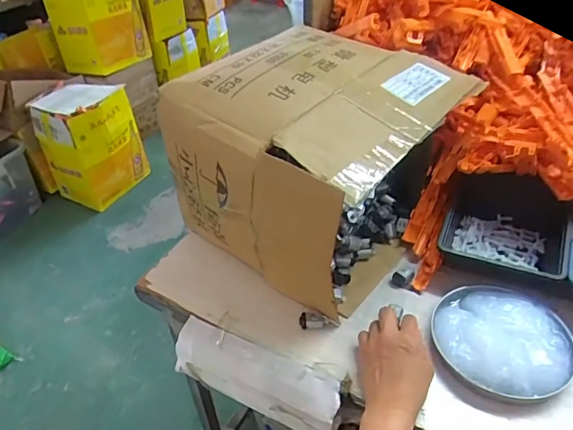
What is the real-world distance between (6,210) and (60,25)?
2.722ft

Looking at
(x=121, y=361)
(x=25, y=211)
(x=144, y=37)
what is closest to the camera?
(x=121, y=361)

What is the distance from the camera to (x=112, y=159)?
5.841 feet

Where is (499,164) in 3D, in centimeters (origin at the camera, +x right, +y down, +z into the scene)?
(28.2, -6.7, 59.7)

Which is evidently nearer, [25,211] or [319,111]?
[319,111]

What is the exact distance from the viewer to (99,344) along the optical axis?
1.334 m

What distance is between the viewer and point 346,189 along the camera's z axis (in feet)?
1.439

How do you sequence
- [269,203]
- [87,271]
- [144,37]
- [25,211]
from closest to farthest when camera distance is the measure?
1. [269,203]
2. [87,271]
3. [25,211]
4. [144,37]

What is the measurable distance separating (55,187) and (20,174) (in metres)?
0.148

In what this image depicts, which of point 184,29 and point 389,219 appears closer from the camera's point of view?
point 389,219

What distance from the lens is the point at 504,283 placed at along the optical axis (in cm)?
56.0

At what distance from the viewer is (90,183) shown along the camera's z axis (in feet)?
5.746

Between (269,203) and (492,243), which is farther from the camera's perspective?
(492,243)

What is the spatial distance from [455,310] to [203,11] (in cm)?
231.4

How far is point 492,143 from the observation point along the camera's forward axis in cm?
58.3

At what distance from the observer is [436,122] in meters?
0.509

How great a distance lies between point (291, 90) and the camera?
0.520 metres

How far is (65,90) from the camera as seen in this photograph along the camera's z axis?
1.754m

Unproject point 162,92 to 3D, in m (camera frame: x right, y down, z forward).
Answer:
(-0.150, -0.148, 0.545)

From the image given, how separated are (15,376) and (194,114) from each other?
1.137m

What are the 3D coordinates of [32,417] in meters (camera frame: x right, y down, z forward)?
(-0.652, 0.521, 1.158)

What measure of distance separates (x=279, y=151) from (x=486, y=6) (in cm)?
40.8

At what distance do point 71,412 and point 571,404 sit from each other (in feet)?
3.729
